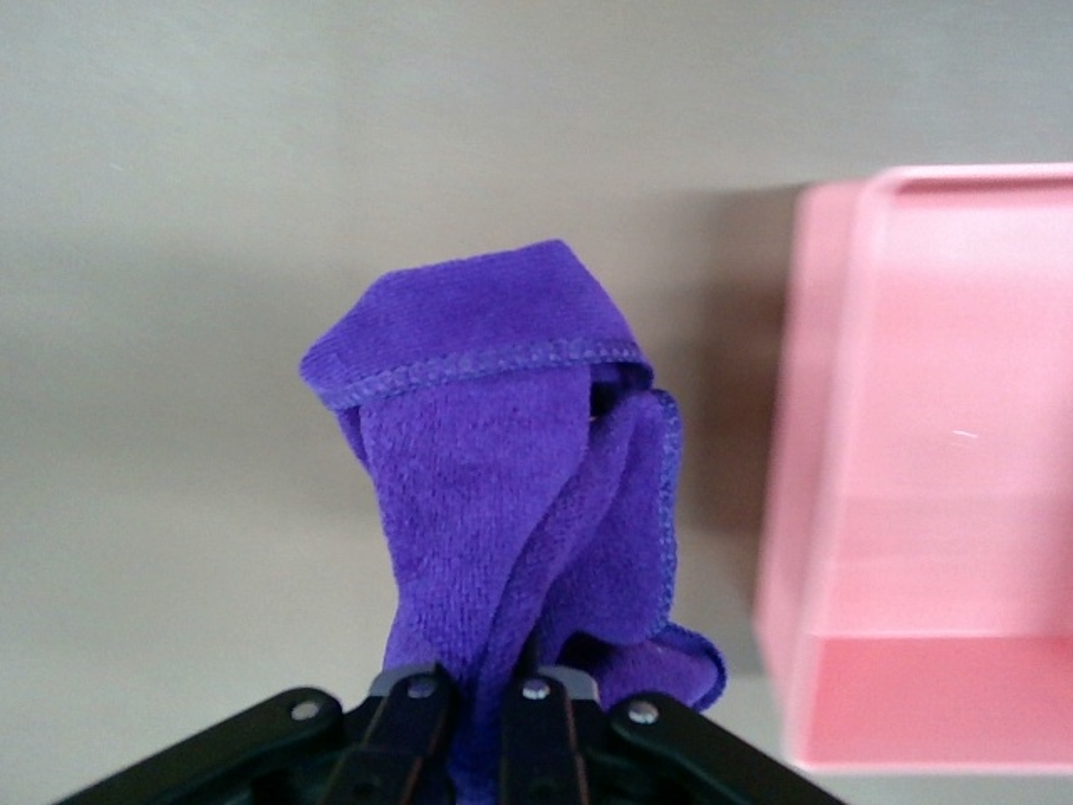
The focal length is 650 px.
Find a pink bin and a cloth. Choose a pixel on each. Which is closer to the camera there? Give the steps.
Pink bin: at (914, 607), depth ≈ 43.7 cm
Cloth: at (487, 381), depth ≈ 16.1 cm
Comparison: 16.1 < 43.7
Closer: cloth
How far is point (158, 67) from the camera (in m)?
0.333
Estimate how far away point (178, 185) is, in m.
0.354
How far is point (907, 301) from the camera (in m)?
0.365
